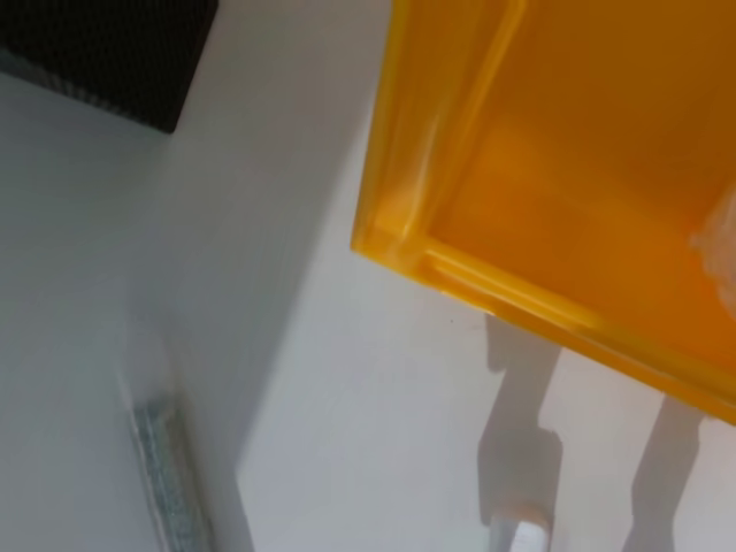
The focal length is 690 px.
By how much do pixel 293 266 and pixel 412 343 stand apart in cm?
4.1

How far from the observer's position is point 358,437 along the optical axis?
0.200m

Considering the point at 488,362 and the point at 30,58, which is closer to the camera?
the point at 30,58

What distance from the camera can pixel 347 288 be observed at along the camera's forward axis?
7.89 inches

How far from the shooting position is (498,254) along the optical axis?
0.190 metres

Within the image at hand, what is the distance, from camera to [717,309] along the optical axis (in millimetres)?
182

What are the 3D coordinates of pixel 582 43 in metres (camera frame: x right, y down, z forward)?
(0.056, -0.064, 0.192)

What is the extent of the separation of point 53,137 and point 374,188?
13.2 centimetres

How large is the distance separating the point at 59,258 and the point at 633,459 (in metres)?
0.174

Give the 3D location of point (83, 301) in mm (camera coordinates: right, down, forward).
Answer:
(-86, 7, 207)

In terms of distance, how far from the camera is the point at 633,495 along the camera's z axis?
0.193 meters

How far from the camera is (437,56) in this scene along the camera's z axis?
0.097 m

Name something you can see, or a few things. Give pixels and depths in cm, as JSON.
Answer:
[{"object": "yellow trash can", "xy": [552, 173], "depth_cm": 19.1}, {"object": "glue stick", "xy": [174, 472], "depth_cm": 19.4}]

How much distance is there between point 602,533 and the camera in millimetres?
193

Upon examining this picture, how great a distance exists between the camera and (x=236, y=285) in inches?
8.00

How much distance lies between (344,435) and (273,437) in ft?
0.068

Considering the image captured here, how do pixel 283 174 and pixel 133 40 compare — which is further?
pixel 283 174

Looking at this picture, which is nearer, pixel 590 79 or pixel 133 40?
pixel 133 40
